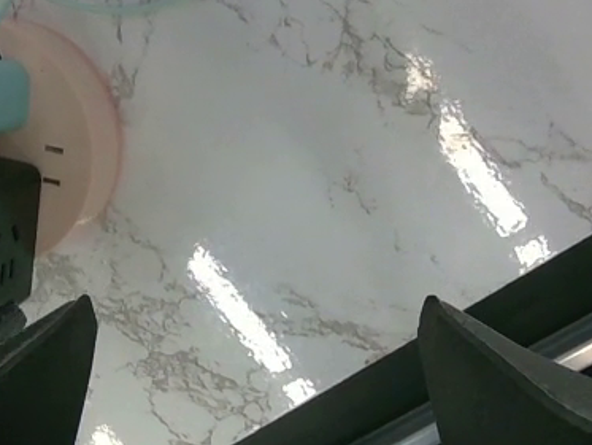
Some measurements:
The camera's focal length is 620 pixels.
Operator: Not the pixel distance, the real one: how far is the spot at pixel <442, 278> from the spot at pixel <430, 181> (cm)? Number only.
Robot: 4.1
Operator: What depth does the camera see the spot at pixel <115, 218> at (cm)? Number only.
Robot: 27.1
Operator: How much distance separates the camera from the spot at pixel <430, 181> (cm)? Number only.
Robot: 25.3
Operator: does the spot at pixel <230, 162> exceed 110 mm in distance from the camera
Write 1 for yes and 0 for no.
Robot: 1
